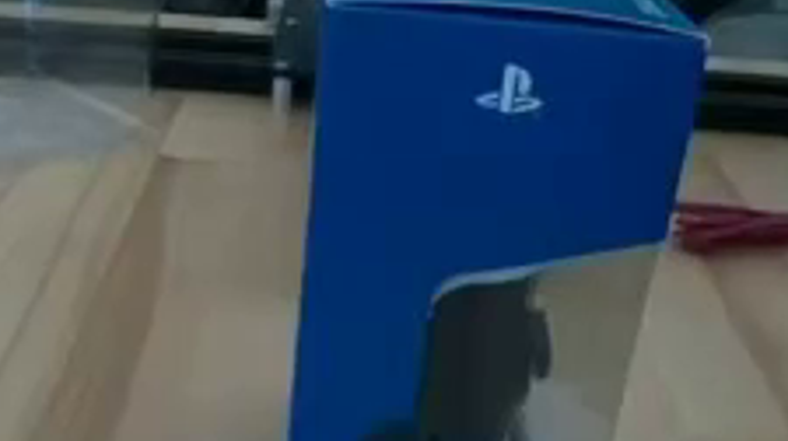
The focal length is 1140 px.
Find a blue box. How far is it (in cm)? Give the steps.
Position in the image: (513, 57)
Edge pixels: (312, 186), (668, 213)
Size in pixels = √((668 - 312)² + (213 - 186)²) = 357 px
Actual size ≈ 6.4 cm
Distance = focal length × actual size / size in pixels = 1140 × 6.4 / 357 = 20.4 cm
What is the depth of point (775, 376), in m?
0.46
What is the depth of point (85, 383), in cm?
41.8
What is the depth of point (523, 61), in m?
0.19
